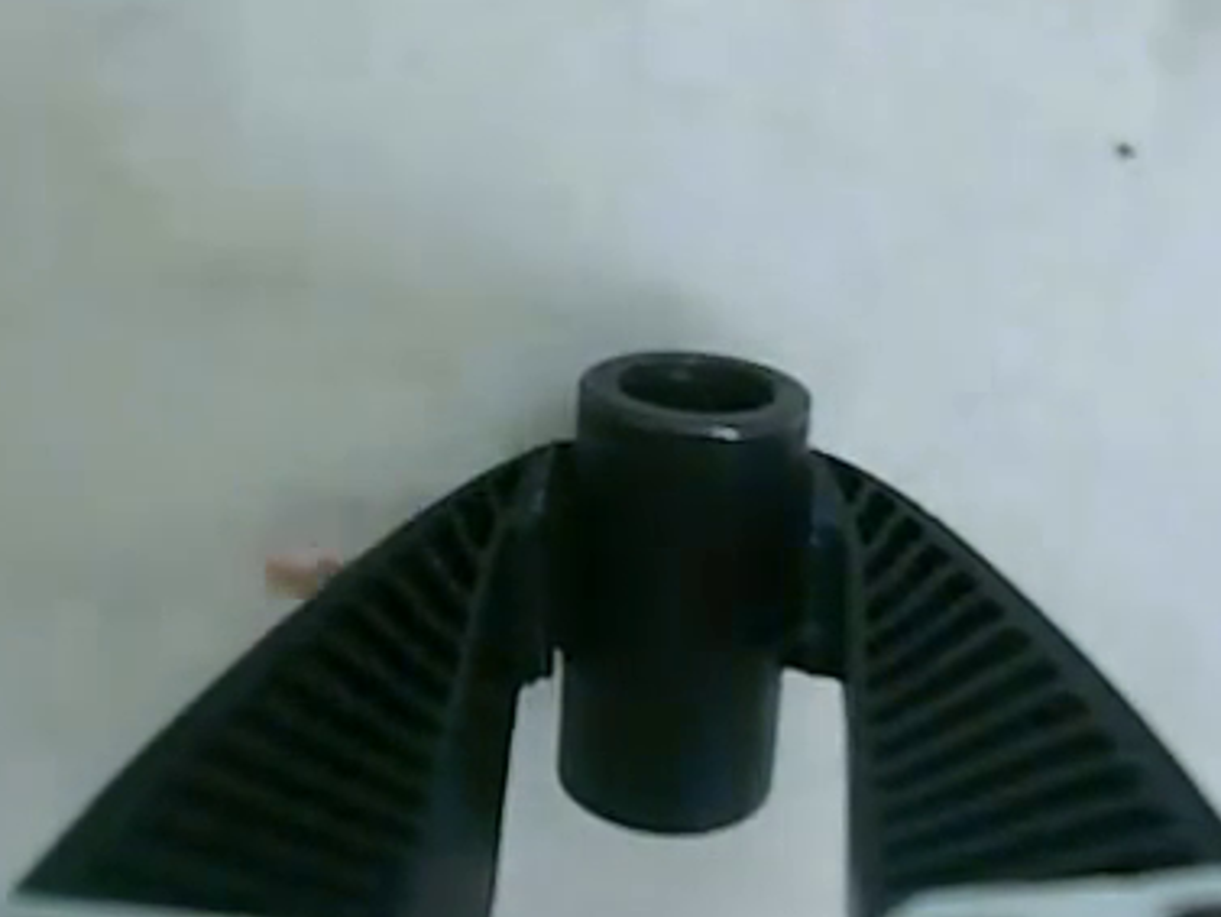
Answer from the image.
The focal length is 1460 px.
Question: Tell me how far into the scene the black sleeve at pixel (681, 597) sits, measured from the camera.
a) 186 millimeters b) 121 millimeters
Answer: b

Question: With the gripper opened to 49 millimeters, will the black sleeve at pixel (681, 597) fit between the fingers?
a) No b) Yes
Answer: b

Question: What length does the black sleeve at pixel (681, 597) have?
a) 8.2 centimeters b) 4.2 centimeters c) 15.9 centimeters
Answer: b

